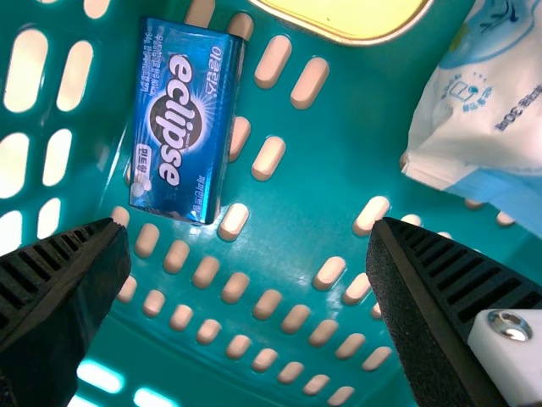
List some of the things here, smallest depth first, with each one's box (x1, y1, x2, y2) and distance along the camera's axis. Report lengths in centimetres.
white plastic packet: [402, 0, 542, 237]; 9.8 cm
blue gum pack: [130, 18, 245, 224]; 12.7 cm
green plastic basket: [0, 0, 542, 407]; 18.7 cm

